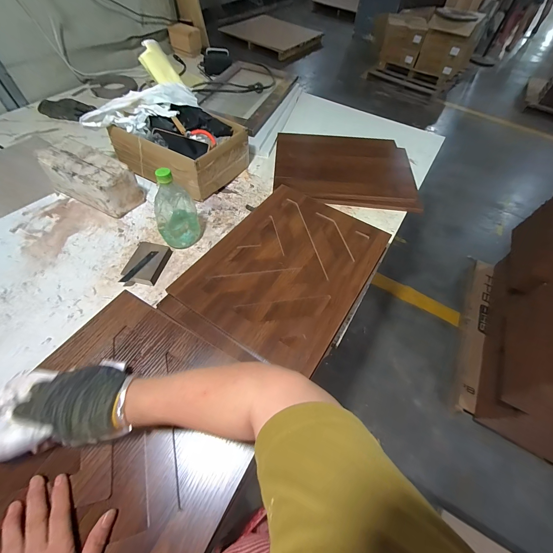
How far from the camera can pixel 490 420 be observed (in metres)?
1.152

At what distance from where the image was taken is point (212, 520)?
1.069ft

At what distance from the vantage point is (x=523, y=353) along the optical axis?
0.949m

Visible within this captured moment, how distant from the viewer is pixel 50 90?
1.071 metres

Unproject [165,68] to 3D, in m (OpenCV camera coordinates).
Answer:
(-0.306, -0.581, 0.754)

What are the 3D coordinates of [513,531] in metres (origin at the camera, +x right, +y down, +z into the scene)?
(0.976, 1.043, 1.062)

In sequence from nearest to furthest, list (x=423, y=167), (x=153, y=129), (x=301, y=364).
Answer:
(x=301, y=364)
(x=153, y=129)
(x=423, y=167)

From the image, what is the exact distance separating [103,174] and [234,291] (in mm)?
437

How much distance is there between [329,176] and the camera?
0.890 meters

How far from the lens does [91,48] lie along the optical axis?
1.140 metres

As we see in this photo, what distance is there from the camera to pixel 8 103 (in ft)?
3.397

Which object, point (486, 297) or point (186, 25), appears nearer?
point (186, 25)

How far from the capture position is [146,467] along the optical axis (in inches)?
14.09

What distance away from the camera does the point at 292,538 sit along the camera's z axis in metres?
0.145

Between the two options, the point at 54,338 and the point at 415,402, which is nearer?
the point at 54,338

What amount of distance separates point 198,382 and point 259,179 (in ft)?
2.358

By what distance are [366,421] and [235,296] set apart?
1073mm

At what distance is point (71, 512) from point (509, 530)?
1601mm

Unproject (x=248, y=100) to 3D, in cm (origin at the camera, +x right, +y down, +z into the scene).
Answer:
(-10.6, -68.9, 104.5)

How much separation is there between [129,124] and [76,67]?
2.435 feet

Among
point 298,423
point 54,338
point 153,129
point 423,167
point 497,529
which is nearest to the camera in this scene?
point 298,423

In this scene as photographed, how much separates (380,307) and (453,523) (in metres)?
1.036
